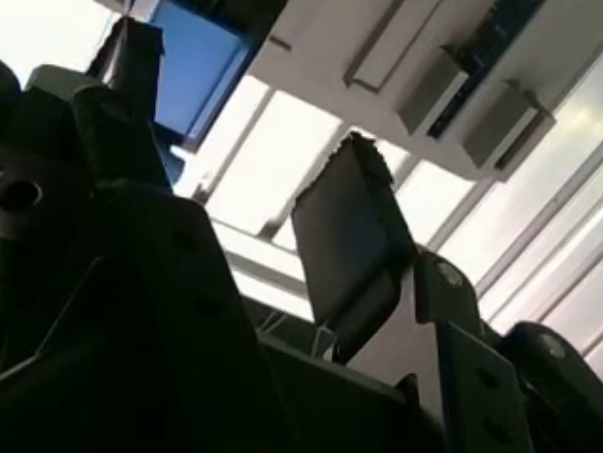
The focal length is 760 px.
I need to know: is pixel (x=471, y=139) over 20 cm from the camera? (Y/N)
Y.

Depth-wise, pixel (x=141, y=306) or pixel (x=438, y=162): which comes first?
Pixel (x=141, y=306) is closest.

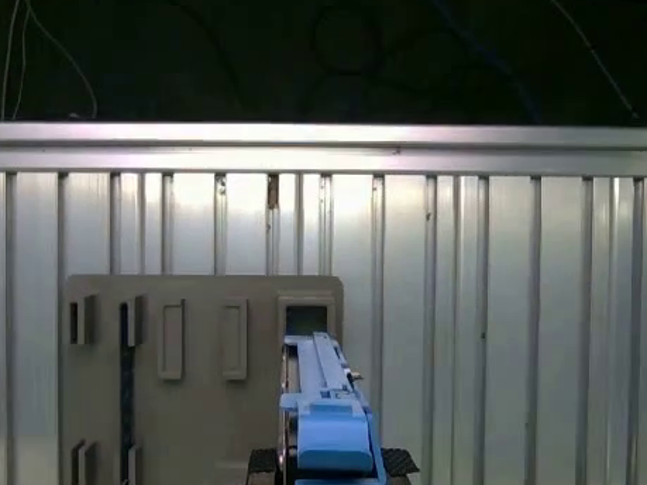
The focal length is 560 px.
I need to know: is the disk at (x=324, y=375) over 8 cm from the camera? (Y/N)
Y.

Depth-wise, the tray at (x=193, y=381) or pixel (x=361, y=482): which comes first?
Pixel (x=361, y=482) is closest.

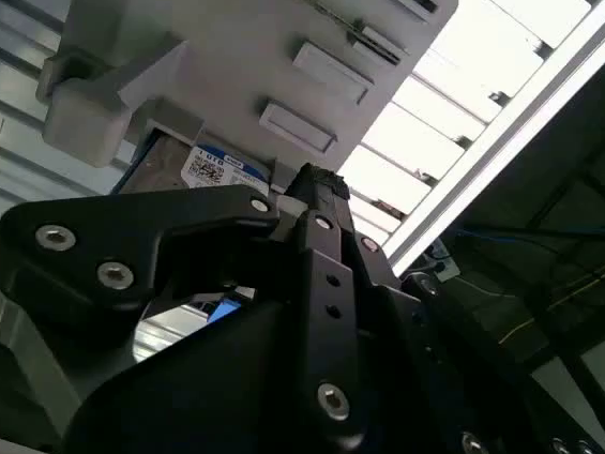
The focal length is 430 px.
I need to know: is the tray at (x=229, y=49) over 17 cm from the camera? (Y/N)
Y.

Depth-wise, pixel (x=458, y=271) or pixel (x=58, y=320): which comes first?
Pixel (x=58, y=320) is closest.

